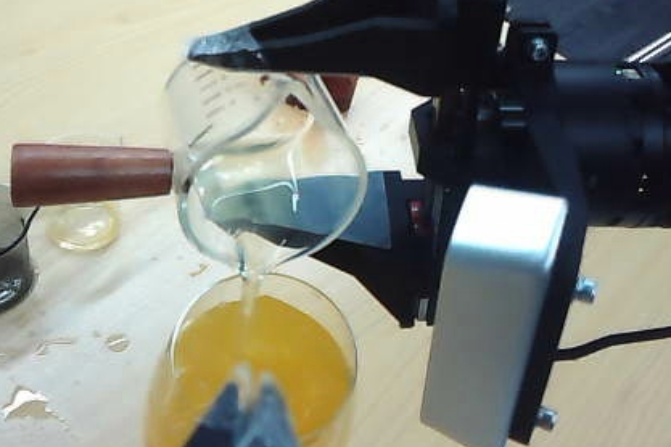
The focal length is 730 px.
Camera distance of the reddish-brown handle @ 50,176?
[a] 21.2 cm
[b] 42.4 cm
a

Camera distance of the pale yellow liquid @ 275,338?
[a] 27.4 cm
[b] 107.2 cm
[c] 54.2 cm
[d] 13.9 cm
a

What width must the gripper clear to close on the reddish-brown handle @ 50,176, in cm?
1.6 cm.

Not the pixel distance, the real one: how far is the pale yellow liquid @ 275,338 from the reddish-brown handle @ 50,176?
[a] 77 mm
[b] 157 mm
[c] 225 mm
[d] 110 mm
d

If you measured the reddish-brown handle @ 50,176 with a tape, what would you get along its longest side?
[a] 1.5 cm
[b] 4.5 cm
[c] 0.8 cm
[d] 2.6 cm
b

